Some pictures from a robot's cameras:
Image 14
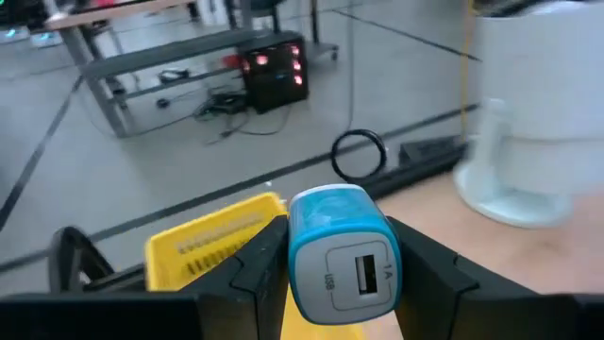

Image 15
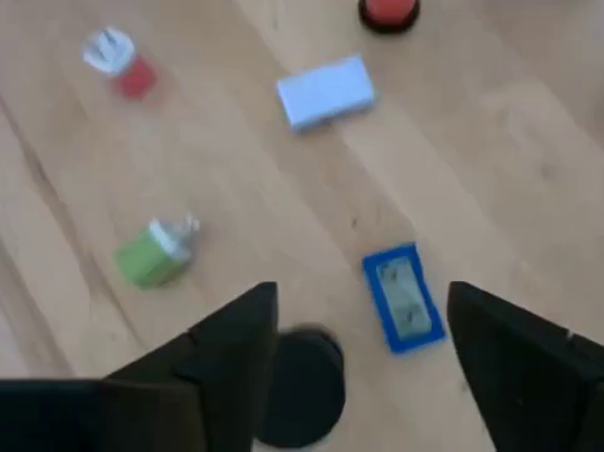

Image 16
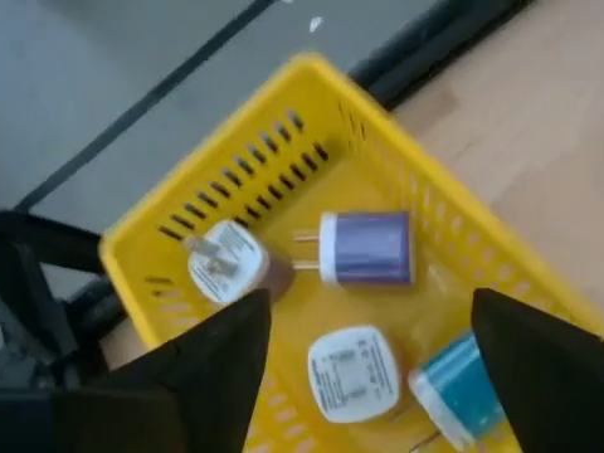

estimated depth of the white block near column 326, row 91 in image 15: 0.28 metres
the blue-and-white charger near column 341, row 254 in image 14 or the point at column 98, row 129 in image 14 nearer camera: the blue-and-white charger near column 341, row 254 in image 14
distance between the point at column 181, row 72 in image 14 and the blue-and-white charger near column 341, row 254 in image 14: 2.65 metres
